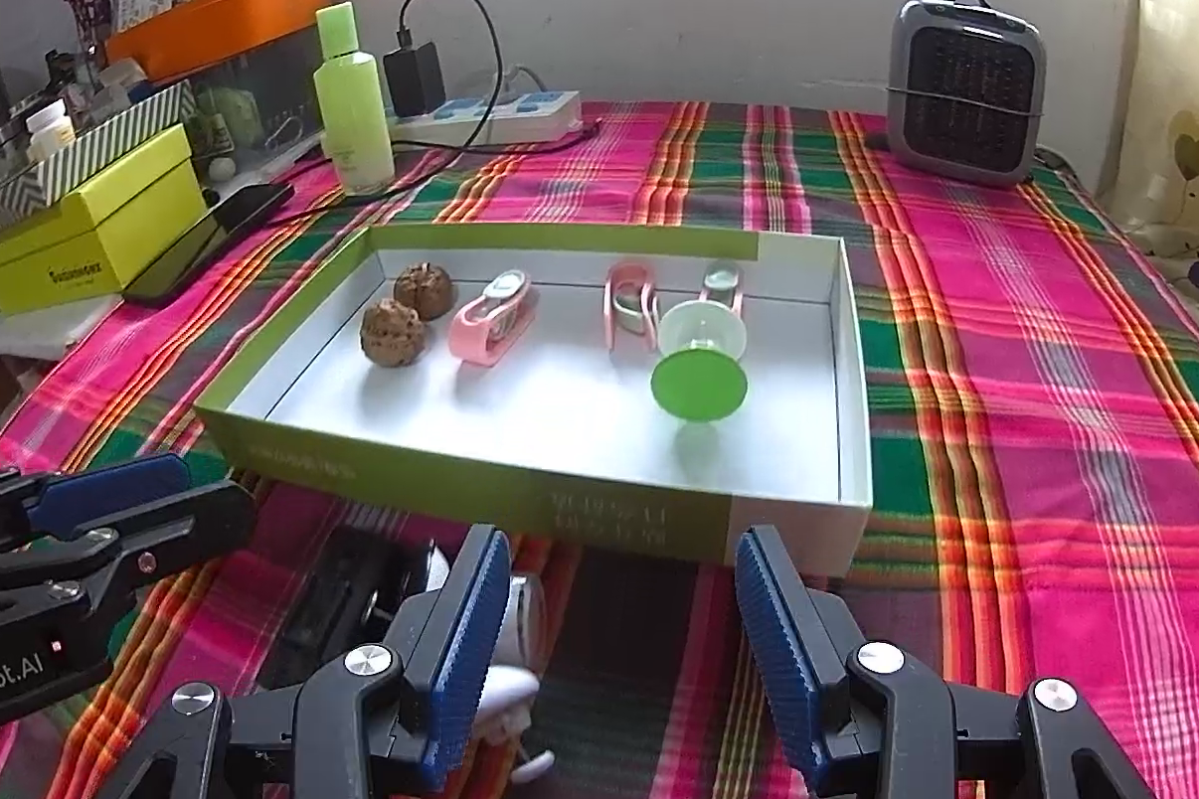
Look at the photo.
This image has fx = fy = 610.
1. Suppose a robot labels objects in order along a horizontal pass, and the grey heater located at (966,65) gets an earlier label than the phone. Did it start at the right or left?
Right
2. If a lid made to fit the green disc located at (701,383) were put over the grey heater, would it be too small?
Yes
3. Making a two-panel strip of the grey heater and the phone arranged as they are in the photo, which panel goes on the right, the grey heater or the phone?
The grey heater
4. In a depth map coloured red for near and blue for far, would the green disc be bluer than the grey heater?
No
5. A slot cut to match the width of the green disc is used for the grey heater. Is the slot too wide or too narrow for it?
Too narrow
